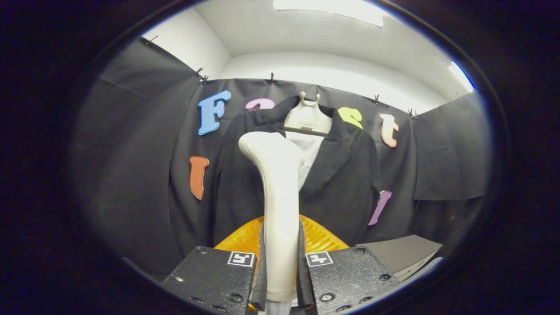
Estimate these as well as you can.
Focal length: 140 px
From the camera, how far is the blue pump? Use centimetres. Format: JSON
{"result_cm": null}
Could you estimate how much farther the point at (174, 180) is from the camera than the black jacket @ (341, 183)? Use centimetres. Format: JSON
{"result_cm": 36.6}
